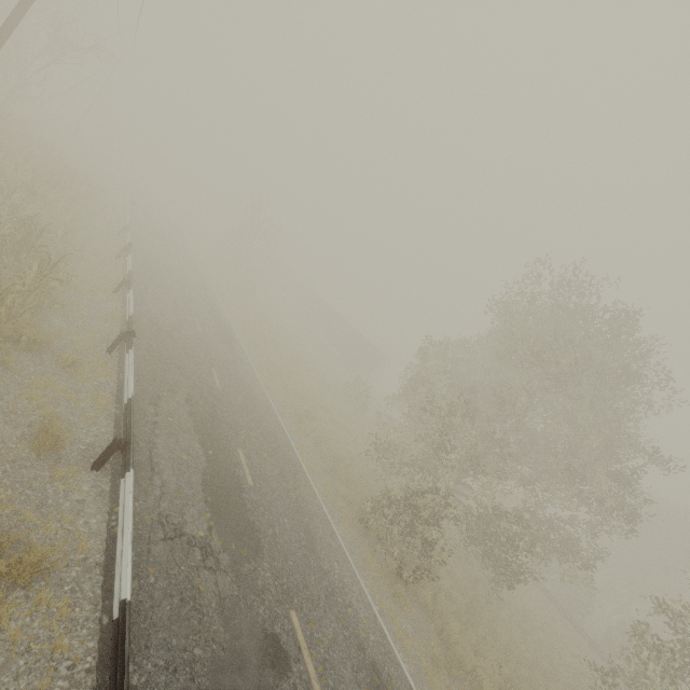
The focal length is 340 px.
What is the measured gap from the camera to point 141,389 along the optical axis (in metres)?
10.4

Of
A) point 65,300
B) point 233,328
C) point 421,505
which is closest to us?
point 65,300

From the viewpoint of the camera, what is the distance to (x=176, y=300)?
19281mm

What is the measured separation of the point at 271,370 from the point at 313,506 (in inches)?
472

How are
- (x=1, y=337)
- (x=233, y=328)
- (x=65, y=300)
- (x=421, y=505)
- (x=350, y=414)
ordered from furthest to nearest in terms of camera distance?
(x=350, y=414)
(x=233, y=328)
(x=421, y=505)
(x=65, y=300)
(x=1, y=337)

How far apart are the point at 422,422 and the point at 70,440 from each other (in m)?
13.5

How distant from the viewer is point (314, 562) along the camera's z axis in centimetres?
955

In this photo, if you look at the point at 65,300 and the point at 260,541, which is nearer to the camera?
the point at 260,541

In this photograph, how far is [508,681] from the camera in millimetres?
12031

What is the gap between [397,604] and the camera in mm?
11242

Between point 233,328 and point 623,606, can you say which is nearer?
point 233,328

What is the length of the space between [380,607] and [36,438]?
10115mm

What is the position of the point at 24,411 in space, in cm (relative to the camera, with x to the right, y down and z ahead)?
(-666, 138, 717)

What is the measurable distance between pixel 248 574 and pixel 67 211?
2118 cm

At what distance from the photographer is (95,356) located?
10.4 m

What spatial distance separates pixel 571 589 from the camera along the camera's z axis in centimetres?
2792

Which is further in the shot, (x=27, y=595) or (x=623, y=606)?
(x=623, y=606)
